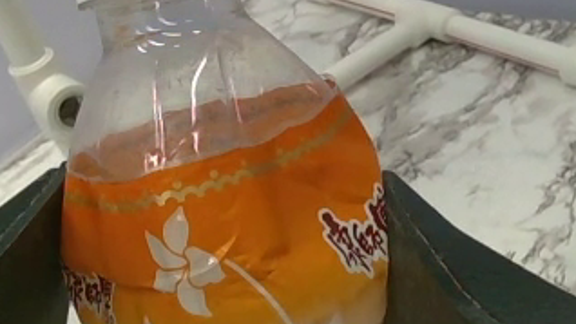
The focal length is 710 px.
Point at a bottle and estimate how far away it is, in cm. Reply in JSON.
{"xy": [223, 221], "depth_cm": 10.5}
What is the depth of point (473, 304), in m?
0.08
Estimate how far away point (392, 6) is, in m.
0.75
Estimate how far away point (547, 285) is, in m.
0.09
